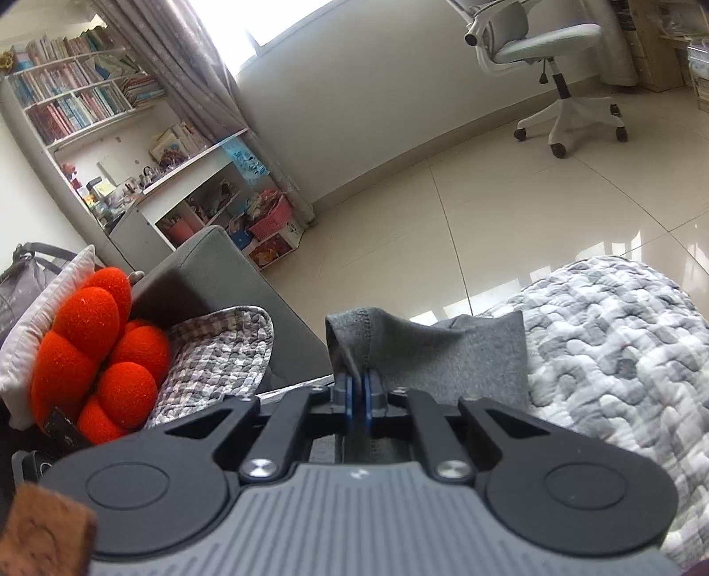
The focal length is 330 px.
[INFO] the tiled floor near x=509, y=209 camera range: 986 mm
[INFO] closer to camera (the grey-and-white quilted cover near x=620, y=336 vs the red knotted cushion near x=98, y=350): the grey-and-white quilted cover
[INFO] distance camera to pixel x=255, y=216: 1726 mm
[INFO] the white office chair near x=562, y=89 depth (from camera): 977 mm
[INFO] estimated depth of pixel x=387, y=263: 1178 mm
[INFO] pixel x=457, y=227 distance from lens: 1084 mm
[INFO] distance between pixel x=370, y=96 and the grey-and-white quilted cover near x=620, y=336: 1791 mm
[INFO] range to pixel x=502, y=56: 920 mm
